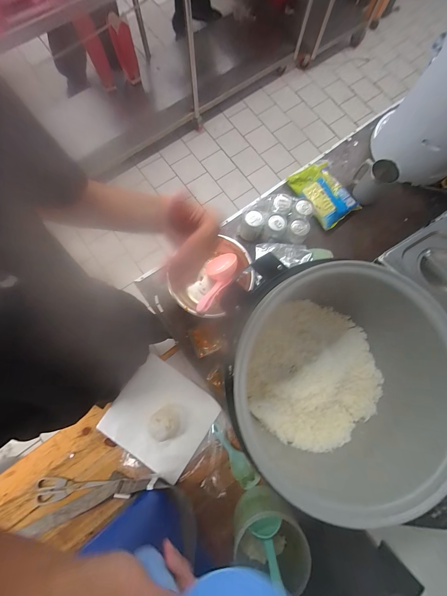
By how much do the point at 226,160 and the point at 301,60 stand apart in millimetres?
889

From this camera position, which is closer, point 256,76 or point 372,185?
point 372,185

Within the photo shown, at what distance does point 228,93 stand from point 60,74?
109.9 cm

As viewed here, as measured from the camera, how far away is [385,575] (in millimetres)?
406

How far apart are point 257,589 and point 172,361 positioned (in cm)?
48.5

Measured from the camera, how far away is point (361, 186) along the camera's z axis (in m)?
0.70

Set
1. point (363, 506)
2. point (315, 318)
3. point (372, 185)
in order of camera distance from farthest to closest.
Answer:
point (372, 185) > point (315, 318) > point (363, 506)

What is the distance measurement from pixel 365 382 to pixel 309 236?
45.5cm

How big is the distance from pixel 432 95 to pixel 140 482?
1264mm

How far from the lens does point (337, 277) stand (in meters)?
0.38

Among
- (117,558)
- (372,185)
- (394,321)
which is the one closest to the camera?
(117,558)

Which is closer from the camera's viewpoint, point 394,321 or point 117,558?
point 117,558

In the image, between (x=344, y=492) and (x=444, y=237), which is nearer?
(x=344, y=492)

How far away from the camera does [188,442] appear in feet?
2.03

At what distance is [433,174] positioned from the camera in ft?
2.23

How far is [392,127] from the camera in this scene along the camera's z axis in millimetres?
691

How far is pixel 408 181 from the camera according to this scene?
27.94 inches

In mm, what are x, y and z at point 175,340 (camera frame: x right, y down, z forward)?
(-138, 120, 637)

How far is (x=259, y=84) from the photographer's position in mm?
1636

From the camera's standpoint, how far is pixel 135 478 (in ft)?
1.97

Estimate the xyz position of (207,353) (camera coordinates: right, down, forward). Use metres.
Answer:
(-0.044, 0.157, 0.622)

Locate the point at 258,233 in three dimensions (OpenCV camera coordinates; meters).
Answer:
(0.104, -0.190, 0.654)

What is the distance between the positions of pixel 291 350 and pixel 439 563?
41.4 cm
